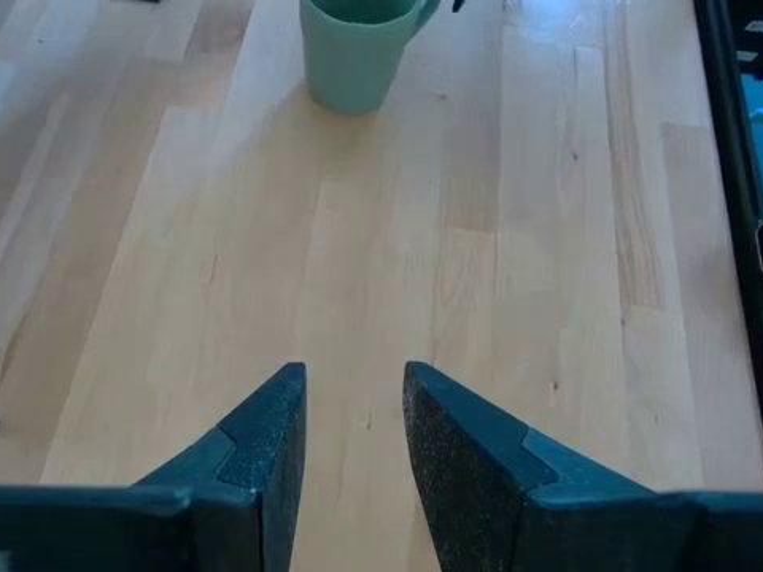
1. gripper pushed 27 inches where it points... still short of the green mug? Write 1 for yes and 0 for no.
0
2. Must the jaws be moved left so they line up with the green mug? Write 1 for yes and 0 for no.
0
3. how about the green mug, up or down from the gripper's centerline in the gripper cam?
up
